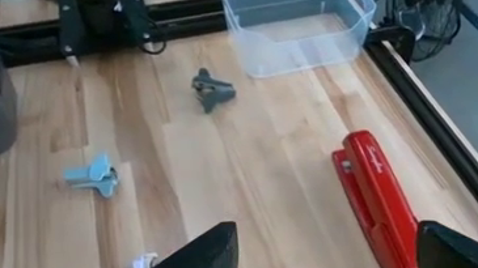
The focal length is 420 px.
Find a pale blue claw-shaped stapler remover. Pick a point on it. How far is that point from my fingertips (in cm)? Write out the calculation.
Where the fingertips would meet: at (334, 237), depth ≈ 10.9 cm
Pale blue claw-shaped stapler remover: at (97, 175), depth ≈ 44.9 cm
Ahead = object depth - fingertip depth = 44.9 - 10.9 = 34.0 cm
Right of the fingertips ≈ -21.9 cm
Down from the fingertips ≈ -0.8 cm
Total distance = sqrt(ahead^2 + right^2 + down^2) = sqrt(34.0^2 + (-21.9)^2 + (-0.8)^2) = 40.5 cm
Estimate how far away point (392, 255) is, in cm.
40.4
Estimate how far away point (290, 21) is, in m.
0.688
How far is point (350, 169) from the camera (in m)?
0.486
